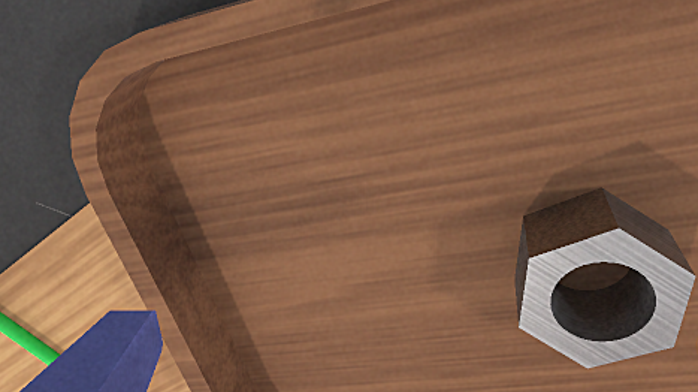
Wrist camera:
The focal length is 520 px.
[request] How far across, left or right, is the tray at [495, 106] from the jaws (centimetres)? A rough figure will do. Number only. Positive means left.
[reply] -2
[request] Need the vertical delta between the gripper's pointing axis and the tray in tool coordinates. Use centimetres. A rough figure will do. Number only. Use signs: + is up.
[reply] 1
[request] How far ahead along the tool axis is the tray from the TCP (centimetres)? A rough figure will do. Number only.
[reply] 7
